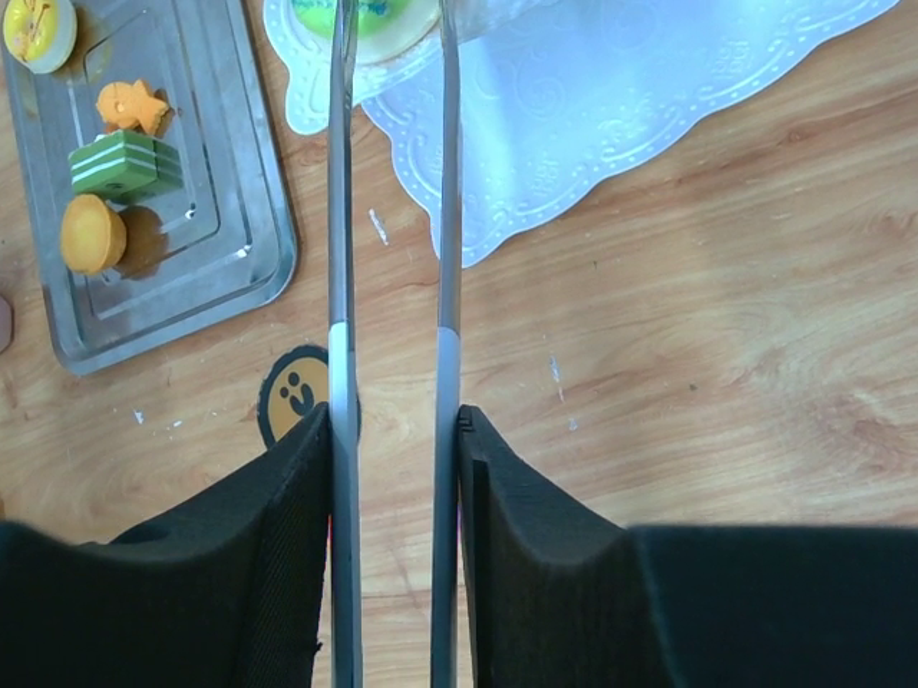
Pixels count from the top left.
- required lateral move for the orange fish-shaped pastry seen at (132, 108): left
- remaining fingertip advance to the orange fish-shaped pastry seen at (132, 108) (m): 0.357
